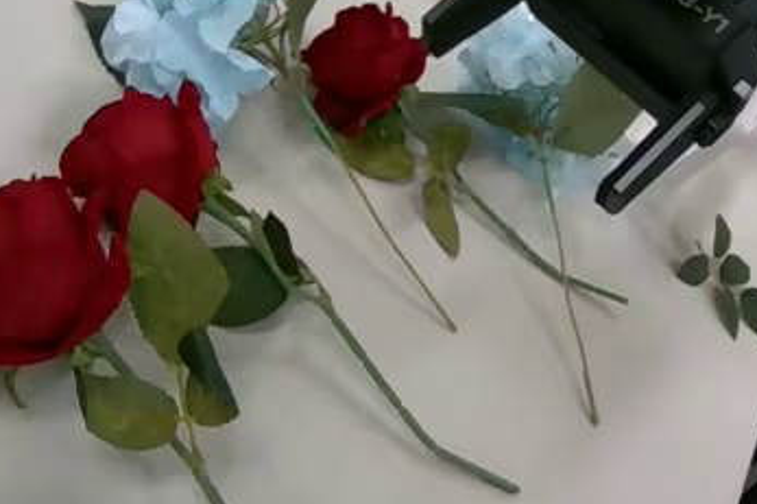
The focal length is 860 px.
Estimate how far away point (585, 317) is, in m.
0.658
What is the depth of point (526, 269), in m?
0.640
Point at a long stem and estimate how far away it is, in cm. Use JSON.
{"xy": [321, 132], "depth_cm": 55.1}
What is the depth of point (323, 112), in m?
0.563
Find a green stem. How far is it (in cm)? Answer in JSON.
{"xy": [107, 350], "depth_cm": 37.7}
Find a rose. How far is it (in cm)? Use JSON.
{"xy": [363, 64], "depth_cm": 54.7}
